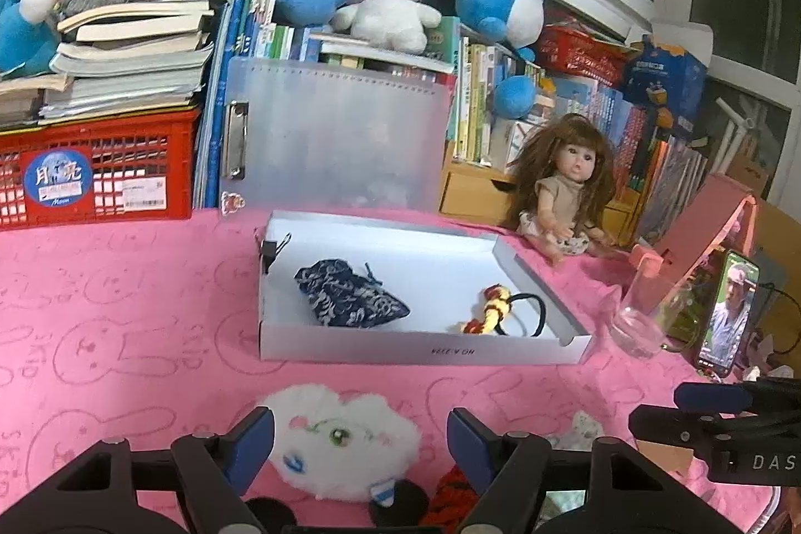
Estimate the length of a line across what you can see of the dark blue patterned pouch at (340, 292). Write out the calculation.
Actual size ≈ 8.1 cm
Edges: (300, 291), (394, 295)
Apparent size = √((394 - 300)² + (295 - 291)²) = 94 px
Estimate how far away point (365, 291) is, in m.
0.342
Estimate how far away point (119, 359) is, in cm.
26.4
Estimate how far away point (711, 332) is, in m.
0.387
